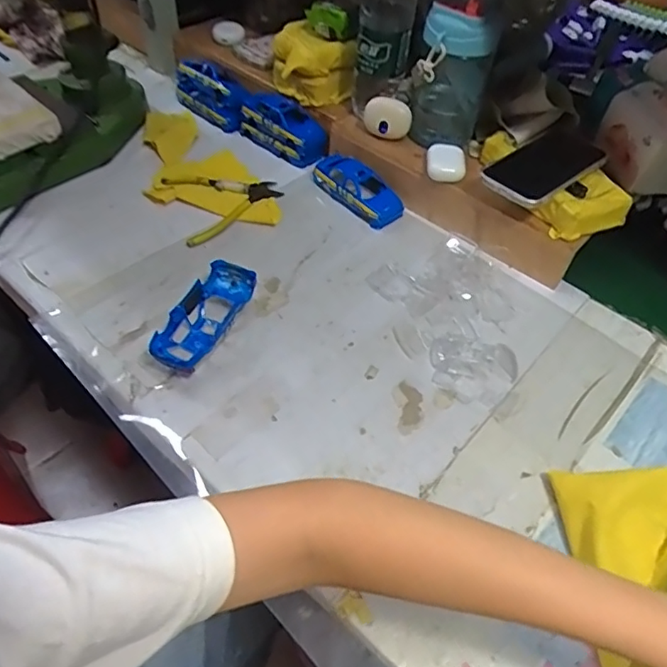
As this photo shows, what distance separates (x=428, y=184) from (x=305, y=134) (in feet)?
0.627

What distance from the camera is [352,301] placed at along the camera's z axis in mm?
605

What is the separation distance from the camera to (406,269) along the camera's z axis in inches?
25.15

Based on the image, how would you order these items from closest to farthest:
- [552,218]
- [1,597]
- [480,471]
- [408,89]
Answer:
1. [1,597]
2. [480,471]
3. [552,218]
4. [408,89]

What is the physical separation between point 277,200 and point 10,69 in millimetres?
477

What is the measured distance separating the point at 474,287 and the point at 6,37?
809 mm

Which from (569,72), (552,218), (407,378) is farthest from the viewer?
(569,72)

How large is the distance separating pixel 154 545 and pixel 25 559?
5.3 cm

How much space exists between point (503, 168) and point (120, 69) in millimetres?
563

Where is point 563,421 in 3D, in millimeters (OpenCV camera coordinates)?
(216, 83, 520)

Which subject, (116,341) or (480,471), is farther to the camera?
(116,341)

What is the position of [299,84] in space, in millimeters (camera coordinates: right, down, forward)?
(-47, -340, 753)

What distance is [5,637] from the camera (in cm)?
20.6

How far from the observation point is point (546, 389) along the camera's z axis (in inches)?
21.41

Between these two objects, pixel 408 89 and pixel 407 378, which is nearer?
pixel 407 378

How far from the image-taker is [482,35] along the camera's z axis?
0.596 metres

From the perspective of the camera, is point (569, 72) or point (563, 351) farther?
point (569, 72)

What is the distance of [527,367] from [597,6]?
0.973 m

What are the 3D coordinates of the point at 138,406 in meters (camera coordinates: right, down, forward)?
(-0.182, 0.068, 0.515)

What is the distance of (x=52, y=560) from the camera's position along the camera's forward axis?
8.85 inches

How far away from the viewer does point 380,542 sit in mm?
296

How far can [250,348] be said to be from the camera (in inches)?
22.02

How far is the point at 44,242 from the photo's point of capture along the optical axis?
0.632 meters
